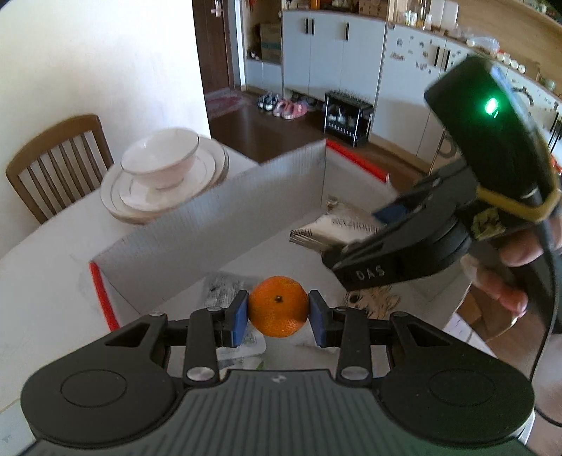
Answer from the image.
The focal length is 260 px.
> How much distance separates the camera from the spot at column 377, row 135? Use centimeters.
Around 181.9 cm.
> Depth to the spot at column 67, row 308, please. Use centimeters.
25.6 cm or so.
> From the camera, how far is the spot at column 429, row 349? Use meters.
0.063 m, roughly.
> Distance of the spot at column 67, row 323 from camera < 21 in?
Yes
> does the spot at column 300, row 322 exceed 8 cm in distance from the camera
Yes
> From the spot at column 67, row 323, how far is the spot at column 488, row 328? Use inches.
Close to 22.8 in.
